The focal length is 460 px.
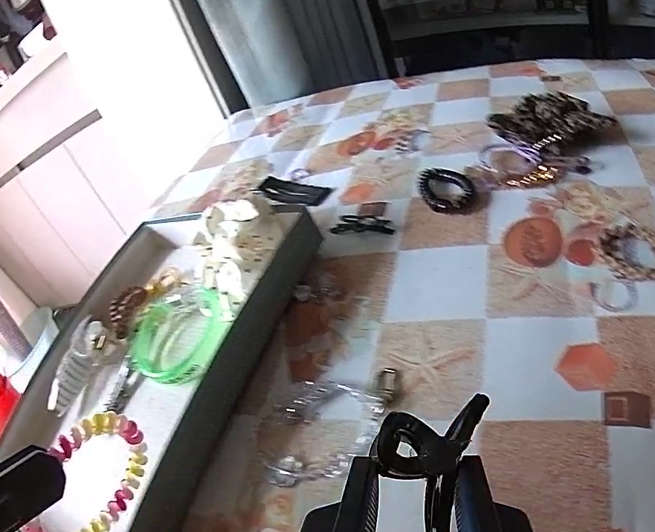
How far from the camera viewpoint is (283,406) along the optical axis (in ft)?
0.835

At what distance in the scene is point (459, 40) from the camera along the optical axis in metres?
0.900

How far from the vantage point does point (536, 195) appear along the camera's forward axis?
12.52 inches

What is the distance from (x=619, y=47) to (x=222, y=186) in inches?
32.88

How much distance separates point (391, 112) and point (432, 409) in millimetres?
389

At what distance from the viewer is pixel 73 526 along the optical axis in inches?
9.55

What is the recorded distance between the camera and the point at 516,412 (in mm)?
201

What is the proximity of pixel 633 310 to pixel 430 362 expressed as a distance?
12.2 centimetres

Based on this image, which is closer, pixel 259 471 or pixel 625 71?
pixel 259 471

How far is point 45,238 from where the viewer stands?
1327 millimetres

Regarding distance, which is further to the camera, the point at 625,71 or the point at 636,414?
the point at 625,71

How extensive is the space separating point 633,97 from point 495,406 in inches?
15.49

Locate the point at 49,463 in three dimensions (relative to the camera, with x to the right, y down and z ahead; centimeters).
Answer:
(-10.4, 6.2, 13.1)

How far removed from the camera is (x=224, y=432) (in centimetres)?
26.0

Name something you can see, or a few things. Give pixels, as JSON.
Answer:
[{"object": "pink-and-yellow spiral coil hair tie", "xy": [88, 490]}]

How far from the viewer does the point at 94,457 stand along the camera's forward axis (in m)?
0.278

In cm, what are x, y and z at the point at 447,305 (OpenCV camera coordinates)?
(7.2, 2.3, 26.8)

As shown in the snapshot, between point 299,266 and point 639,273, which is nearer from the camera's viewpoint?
point 639,273
